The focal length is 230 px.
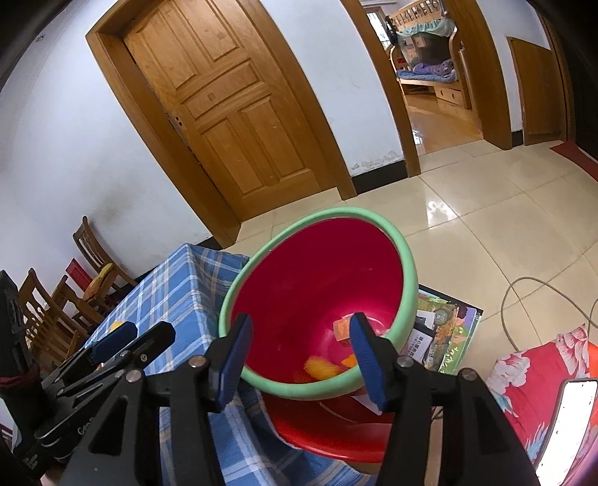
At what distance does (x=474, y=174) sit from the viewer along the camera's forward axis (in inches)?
39.28

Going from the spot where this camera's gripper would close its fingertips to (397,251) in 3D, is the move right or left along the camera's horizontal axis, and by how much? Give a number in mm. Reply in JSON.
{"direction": "right", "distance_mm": 102}

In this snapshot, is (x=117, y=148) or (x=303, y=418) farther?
(x=117, y=148)

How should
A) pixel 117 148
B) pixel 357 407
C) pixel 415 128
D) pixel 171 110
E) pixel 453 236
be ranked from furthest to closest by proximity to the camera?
pixel 415 128 → pixel 171 110 → pixel 117 148 → pixel 453 236 → pixel 357 407

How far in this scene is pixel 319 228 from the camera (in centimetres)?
33.4

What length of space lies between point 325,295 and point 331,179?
122.3cm

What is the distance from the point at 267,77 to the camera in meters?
1.015

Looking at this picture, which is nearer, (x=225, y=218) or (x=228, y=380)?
(x=228, y=380)

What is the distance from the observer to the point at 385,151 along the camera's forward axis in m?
1.145

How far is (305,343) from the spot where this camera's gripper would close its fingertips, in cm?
31.8

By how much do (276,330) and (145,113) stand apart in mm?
1450

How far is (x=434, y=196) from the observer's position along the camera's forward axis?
103.2 cm

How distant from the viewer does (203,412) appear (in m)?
0.054

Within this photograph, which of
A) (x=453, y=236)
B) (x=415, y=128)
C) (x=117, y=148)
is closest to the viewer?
(x=453, y=236)

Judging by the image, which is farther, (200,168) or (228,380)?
(200,168)

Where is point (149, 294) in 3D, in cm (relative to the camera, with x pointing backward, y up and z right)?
(-39.3, -7.0, -30.7)

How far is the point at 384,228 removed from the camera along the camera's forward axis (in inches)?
9.57

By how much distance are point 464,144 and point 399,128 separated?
0.782 m

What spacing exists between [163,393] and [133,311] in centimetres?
43.4

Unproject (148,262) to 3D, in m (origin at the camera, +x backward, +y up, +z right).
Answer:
(-1.672, -0.020, -1.307)

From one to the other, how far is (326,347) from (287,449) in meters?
0.269

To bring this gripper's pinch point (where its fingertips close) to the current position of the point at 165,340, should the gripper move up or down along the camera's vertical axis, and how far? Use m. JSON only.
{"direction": "down", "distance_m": 0.021}

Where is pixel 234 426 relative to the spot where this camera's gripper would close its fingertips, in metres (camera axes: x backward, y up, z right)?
(-0.018, -0.101, -0.055)

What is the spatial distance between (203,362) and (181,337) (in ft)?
0.729

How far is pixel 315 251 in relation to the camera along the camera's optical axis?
36.2 centimetres

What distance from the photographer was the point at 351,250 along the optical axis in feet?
1.127

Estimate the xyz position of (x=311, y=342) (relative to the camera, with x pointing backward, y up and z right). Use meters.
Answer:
(-0.431, -0.162, 0.024)
